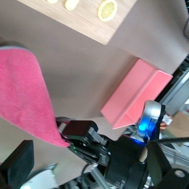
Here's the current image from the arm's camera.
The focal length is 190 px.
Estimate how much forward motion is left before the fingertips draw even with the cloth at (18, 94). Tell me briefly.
9 inches ahead.
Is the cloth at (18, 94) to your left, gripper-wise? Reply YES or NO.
YES
